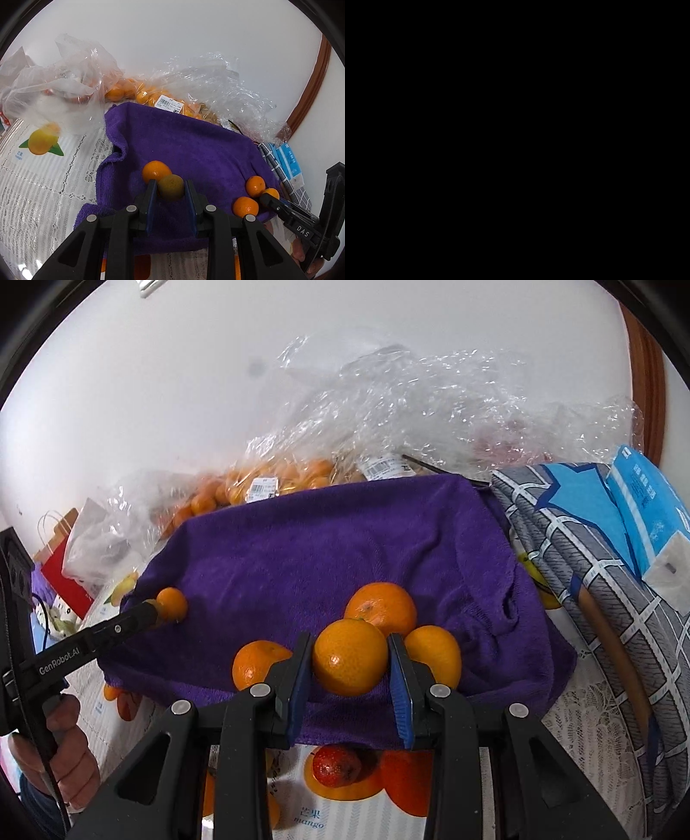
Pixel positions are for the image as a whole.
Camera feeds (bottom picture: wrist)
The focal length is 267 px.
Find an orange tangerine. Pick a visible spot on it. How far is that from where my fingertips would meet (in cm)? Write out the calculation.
Where the fingertips would meet: pixel (352, 646), depth ≈ 12.9 cm
Orange tangerine: pixel (349, 656), depth ≈ 10.0 cm
Forward = object depth - fingertip depth = 10.0 - 12.9 = -2.9 cm
Right of the fingertips ≈ -0.1 cm
Down from the fingertips ≈ -0.4 cm
Total distance = √(forward² + right² + down²) = √((-2.9)² + (-0.1)² + (-0.4)²) = 2.9 cm
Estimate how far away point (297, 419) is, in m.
0.328
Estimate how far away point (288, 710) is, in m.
0.071
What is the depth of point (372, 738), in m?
0.108
